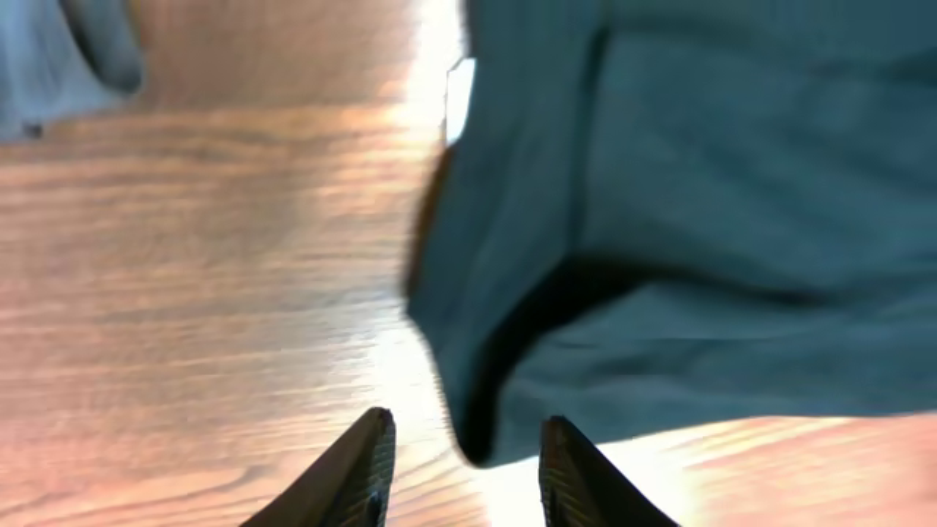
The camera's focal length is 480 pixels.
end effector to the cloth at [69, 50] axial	2.2 inches.
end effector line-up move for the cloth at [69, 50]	3.9 inches to the left, then 2.7 inches up.
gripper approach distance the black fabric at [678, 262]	4.5 inches.
